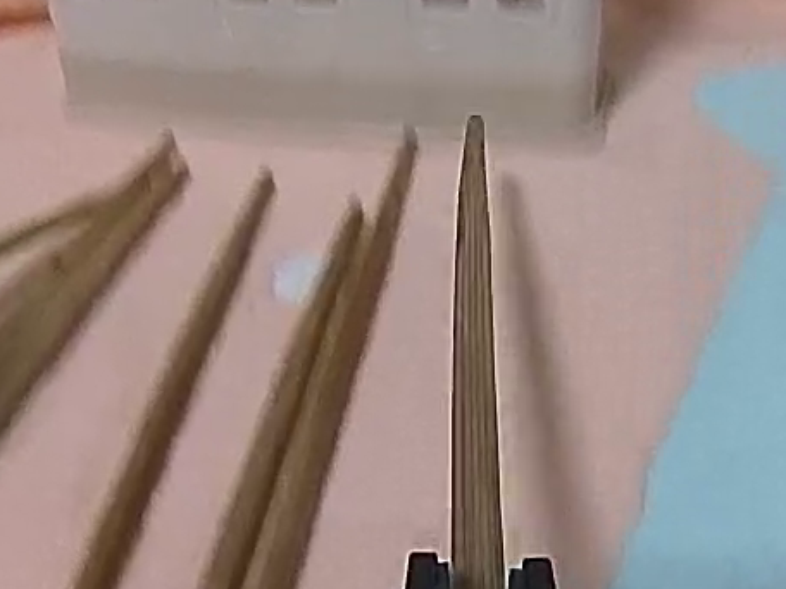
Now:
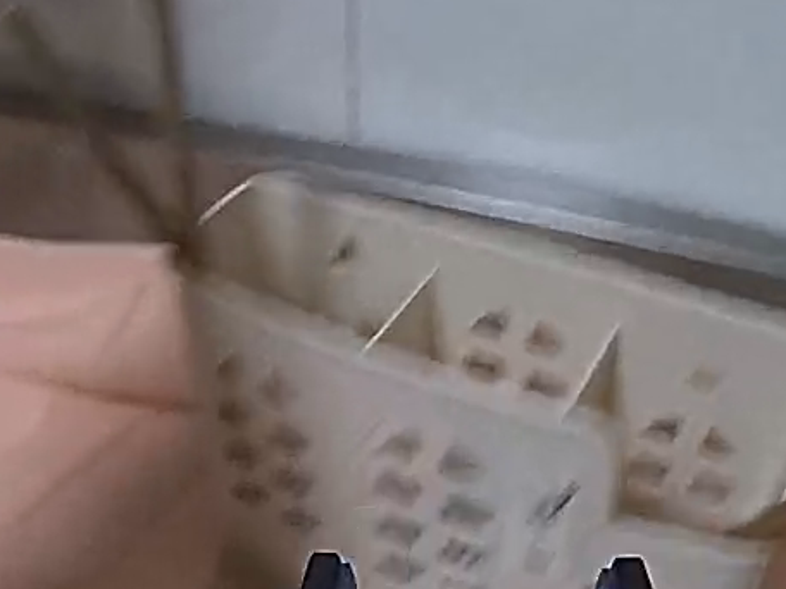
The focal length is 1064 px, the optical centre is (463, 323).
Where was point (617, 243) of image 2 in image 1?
out of view
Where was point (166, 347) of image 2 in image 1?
out of view
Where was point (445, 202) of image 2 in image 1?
out of view
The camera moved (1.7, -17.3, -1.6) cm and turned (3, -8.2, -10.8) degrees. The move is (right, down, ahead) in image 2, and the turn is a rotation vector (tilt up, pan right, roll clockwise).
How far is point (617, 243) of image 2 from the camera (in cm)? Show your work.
Match in image 1: out of view, so can't triangulate
Depth ≈ 38.8 cm
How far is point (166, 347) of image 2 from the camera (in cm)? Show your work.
Match in image 1: out of view, so can't triangulate
Depth ≈ 43.9 cm
